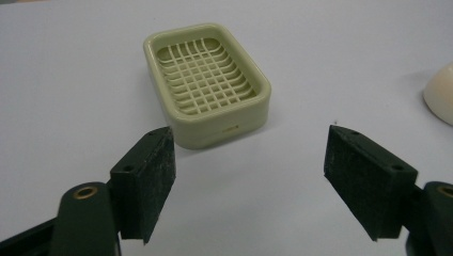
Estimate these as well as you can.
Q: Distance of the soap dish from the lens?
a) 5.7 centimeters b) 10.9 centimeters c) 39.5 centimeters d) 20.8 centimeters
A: d)
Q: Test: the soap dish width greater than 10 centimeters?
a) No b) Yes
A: a)
